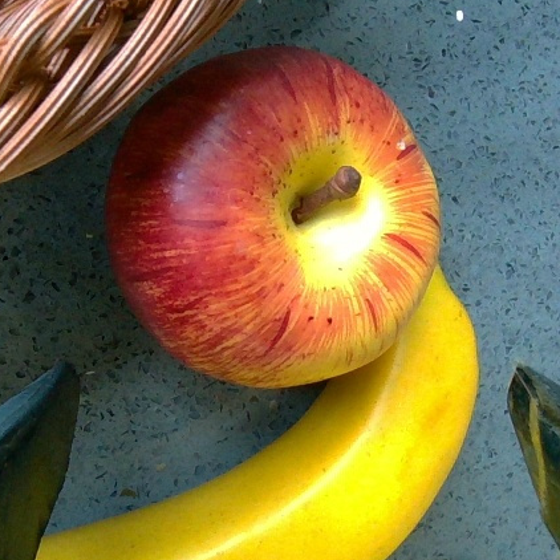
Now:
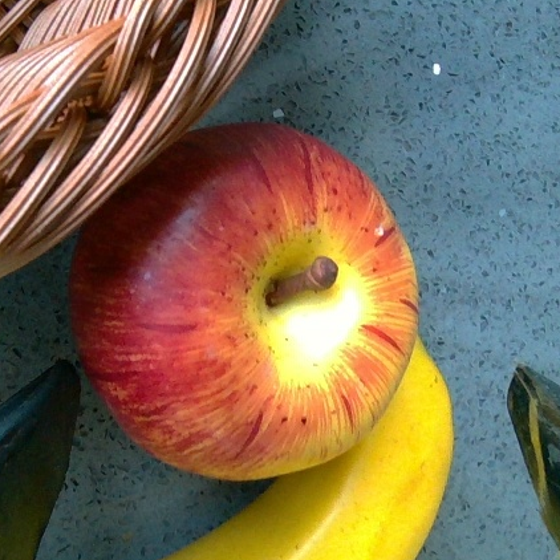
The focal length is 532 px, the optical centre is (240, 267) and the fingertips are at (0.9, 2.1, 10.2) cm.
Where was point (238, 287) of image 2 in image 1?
[265, 189]
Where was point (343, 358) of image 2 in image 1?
[366, 264]
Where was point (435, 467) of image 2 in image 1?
[460, 397]
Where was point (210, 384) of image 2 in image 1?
[240, 278]
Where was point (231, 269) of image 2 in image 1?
[259, 171]
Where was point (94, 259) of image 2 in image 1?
[130, 167]
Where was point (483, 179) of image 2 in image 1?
[508, 126]
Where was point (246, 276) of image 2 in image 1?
[273, 180]
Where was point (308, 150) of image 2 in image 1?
[331, 66]
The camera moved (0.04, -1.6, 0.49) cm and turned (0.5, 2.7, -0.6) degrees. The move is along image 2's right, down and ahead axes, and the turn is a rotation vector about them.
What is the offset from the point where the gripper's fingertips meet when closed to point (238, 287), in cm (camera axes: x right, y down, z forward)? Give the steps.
Same point in image 1: (265, 189)
Lens distortion: small
Corrected for the turn = (265, 189) rotated by (-0.5, -2.7, 0.6) degrees = (241, 194)
Parallax in y = 194 - 287 = -93 px
Pixels from centre = 194 - 267 = -73 px
Depth = (focal length * move down - pixels from centre * move ahead) / parallax = (532 * (-1.6) - (-73) * 0.49) / (-93) = (-851.2 - (-35.77)) / (-93) = -815.43 / (-93) = 8.8 cm
Right of the camera = (x - centre x) * depth / focal length = (238 - 240) * 8.8 / 532 = 0.0 cm
Down from the camera = (y - centre y) * depth / focal length = (287 - 267) * 8.8 / 532 = 0.3 cm
From the fingertips = (right, down, depth) - fingertips = (0.0, 0.3, 8.8) - (0.9, 2.1, 10.2) = (-0.9, -1.8, -1.4) cm
Would closing now pinch that exact spot? no
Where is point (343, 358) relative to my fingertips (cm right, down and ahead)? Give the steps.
Same point in image 1: (366, 264)
Lens distortion: small
Corrected for the turn = (366, 264) rotated by (-0.5, -2.7, 0.6) degrees = (340, 270)
Parallax in y = 270 - 358 = -88 px
Pixels from centre = 270 - 267 = 3 px
Depth = (focal length * move down - pixels from centre * move ahead) / parallax = (532 * (-1.6) - 3 * 0.49) / (-88) = (-851.2 - 1.47) / (-88) = -852.67 / (-88) = 9.7 cm
Right of the camera = (x - centre x) * depth / focal length = (343 - 240) * 9.7 / 532 = 1.9 cm
Down from the camera = (y - centre y) * depth / focal length = (358 - 267) * 9.7 / 532 = 1.7 cm
From the fingertips = (right, down, depth) - fingertips = (1.9, 1.7, 9.7) - (0.9, 2.1, 10.2) = (1.0, -0.4, -0.5) cm
Would closing now pinch that exact spot? yes
